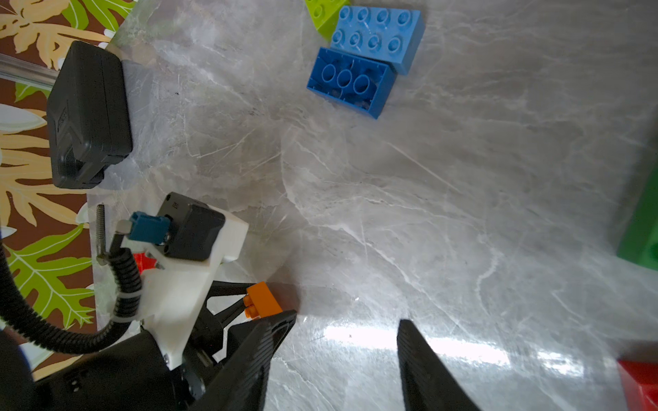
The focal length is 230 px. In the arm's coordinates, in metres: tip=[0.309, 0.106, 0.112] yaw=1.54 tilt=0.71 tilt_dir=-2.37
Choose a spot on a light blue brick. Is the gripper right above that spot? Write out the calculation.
Light blue brick: pixel (379, 32)
Spot straight below the gripper: (397, 274)
Gap right in the picture: about -0.006 m
Gap up in the picture: about 0.167 m
Picture right, in the arm's axes = (cos(yaw), sin(yaw)) = (cos(1.54), sin(1.54)) = (0.031, 1.000)
Picture up, in the arm's axes = (-sin(yaw), cos(yaw)) = (-1.000, 0.031)
Move = gap right * picture right + gap up * picture up = -0.006 * (0.031, 1.000) + 0.167 * (-1.000, 0.031) = (-0.167, -0.001) m
Target = tip + move = (0.309, 0.106) + (-0.167, -0.001) = (0.142, 0.105) m
Distance to move = sqrt((-0.167)^2 + (-0.001)^2) = 0.167 m
Lined up (within 0.02 m)? 0.167 >= 0.02, so no
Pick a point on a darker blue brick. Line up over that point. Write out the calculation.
Darker blue brick: pixel (351, 82)
Spot straight below the gripper: (397, 274)
Gap right in the picture: about -0.028 m
Gap up in the picture: about 0.138 m
Picture right, in the arm's axes = (cos(yaw), sin(yaw)) = (cos(1.54), sin(1.54)) = (0.031, 1.000)
Picture up, in the arm's axes = (-sin(yaw), cos(yaw)) = (-1.000, 0.031)
Move = gap right * picture right + gap up * picture up = -0.028 * (0.031, 1.000) + 0.138 * (-1.000, 0.031) = (-0.139, -0.024) m
Target = tip + move = (0.309, 0.106) + (-0.139, -0.024) = (0.170, 0.082) m
Distance to move = sqrt((-0.139)^2 + (-0.024)^2) = 0.141 m
Lined up already (within 0.02 m)? 0.141 >= 0.02, so no
